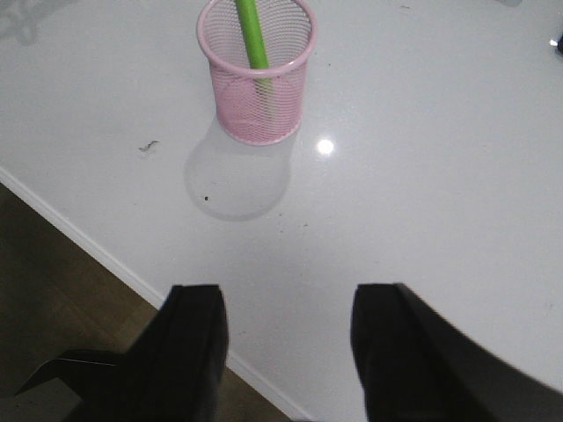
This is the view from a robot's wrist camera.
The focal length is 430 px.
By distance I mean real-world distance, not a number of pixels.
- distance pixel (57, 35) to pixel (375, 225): 367mm
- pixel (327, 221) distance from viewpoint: 364mm
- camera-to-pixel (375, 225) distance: 363mm
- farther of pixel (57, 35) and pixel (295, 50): Pixel (57, 35)
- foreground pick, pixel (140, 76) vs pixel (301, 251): Pixel (301, 251)
